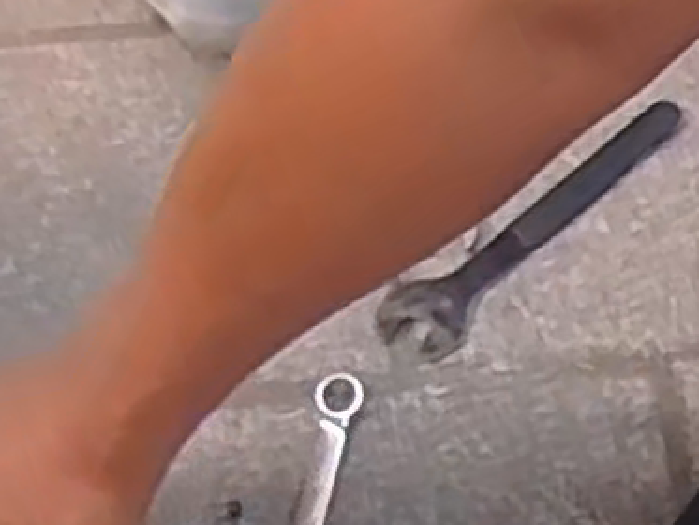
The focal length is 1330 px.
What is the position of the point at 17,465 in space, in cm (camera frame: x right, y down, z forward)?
(-11.4, 7.1, 48.0)

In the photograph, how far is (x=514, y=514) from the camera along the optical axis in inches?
22.69

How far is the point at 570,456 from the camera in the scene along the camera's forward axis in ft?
1.933

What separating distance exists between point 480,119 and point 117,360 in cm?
15.0

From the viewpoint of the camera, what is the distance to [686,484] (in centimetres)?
57.0

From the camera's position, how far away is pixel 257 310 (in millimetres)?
396

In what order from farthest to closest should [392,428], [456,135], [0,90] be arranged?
1. [0,90]
2. [392,428]
3. [456,135]

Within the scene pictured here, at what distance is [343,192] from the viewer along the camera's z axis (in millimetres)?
354

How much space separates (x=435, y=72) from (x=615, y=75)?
0.045 m

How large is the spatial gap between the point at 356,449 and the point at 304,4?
32.5cm

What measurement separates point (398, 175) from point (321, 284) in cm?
5.5

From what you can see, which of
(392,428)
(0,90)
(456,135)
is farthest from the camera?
(0,90)

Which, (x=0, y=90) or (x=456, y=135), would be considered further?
(x=0, y=90)

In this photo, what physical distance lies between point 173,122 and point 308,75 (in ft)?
1.393

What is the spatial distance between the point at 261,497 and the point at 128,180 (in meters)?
0.207

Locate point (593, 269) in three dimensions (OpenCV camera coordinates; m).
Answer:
(0.119, 0.003, 0.639)

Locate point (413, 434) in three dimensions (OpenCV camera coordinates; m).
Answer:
(0.029, 0.078, 0.606)

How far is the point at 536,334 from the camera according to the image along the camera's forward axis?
2.054 ft

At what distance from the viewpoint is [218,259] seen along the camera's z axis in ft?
1.229

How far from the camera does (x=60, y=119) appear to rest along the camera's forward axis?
0.754 m

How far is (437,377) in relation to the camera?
24.49 inches
